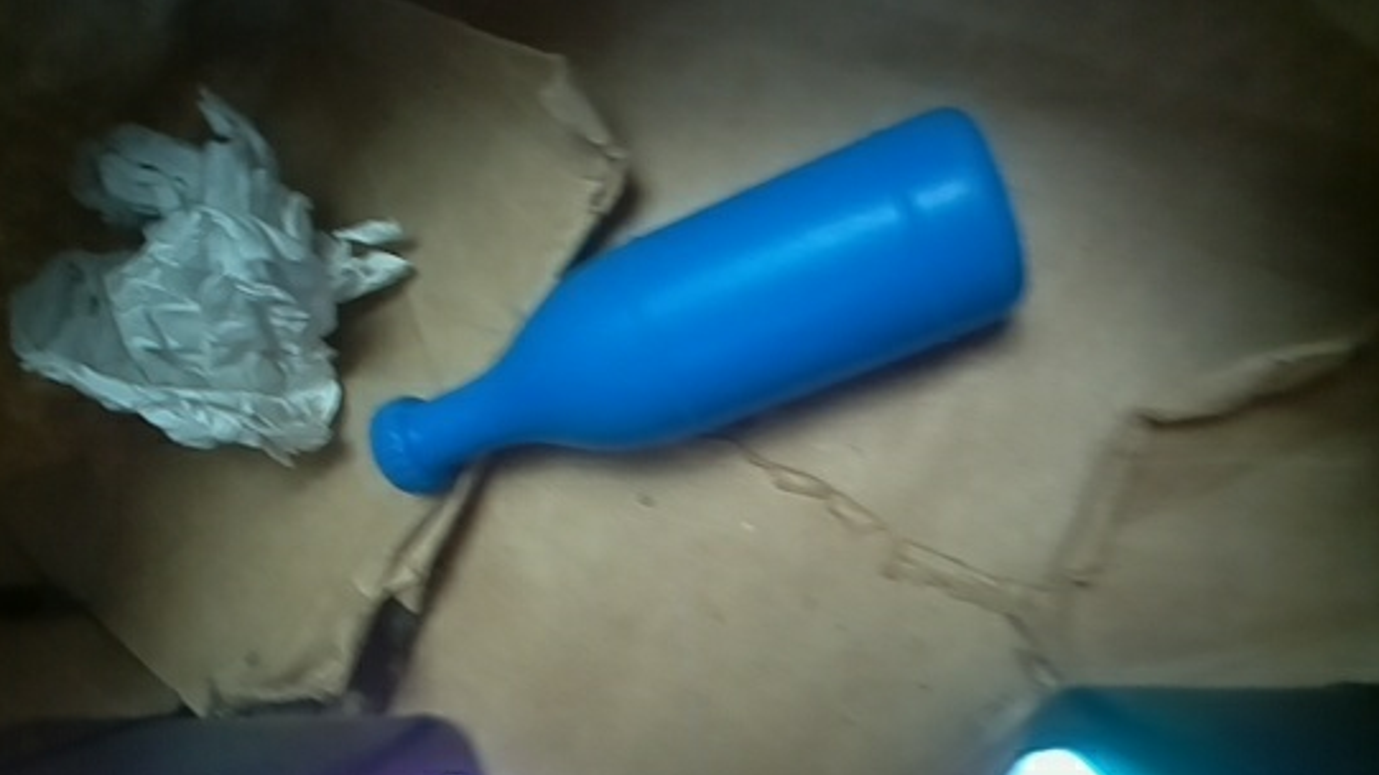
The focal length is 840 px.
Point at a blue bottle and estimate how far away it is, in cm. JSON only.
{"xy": [878, 253], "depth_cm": 12.0}
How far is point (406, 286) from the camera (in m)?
0.17
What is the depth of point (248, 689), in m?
0.15
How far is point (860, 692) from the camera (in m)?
0.15
